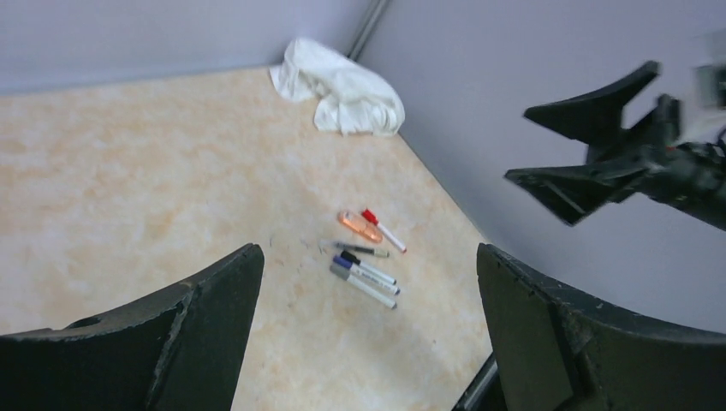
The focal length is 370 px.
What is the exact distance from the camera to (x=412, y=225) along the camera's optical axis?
28.24 inches

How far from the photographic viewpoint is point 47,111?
19.62 inches

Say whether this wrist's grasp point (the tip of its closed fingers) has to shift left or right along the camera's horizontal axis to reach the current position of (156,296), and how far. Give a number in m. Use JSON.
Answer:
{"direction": "left", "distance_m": 0.054}

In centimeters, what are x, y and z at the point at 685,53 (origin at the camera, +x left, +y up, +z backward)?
(-47.6, 22.9, -55.1)

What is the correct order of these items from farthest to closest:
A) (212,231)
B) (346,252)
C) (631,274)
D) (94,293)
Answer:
(631,274)
(346,252)
(212,231)
(94,293)

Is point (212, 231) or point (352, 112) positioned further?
point (352, 112)

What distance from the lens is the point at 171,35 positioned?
1.942 feet

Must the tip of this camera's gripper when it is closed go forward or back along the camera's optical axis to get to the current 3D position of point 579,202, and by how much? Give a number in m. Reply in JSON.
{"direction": "forward", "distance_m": 0.186}

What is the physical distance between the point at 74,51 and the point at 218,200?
28.7cm

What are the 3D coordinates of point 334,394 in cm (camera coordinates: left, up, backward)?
(4.6, -24.7, -48.2)

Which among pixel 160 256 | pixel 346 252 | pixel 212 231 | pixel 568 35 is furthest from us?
pixel 568 35

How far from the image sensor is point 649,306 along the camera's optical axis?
0.703 meters

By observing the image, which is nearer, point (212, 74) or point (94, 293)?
point (94, 293)

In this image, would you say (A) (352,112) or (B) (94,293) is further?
(A) (352,112)

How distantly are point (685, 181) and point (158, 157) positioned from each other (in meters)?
0.625

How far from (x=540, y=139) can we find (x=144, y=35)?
71.7 centimetres

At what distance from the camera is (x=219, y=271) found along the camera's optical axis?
110 millimetres

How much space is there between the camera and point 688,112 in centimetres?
29.3

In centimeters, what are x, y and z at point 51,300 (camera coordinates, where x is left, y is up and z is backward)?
(34.2, -10.3, -39.4)

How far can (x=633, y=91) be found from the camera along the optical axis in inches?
13.68

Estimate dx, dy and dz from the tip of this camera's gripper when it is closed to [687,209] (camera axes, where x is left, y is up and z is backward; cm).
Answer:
(-28.6, 1.6, -17.9)

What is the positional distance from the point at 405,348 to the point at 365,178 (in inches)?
12.64

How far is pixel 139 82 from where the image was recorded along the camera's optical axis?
0.594 m

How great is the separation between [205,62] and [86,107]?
219 mm

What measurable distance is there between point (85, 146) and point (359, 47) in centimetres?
64.6

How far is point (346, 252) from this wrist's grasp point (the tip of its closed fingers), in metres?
0.453

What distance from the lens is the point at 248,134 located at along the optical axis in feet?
2.113
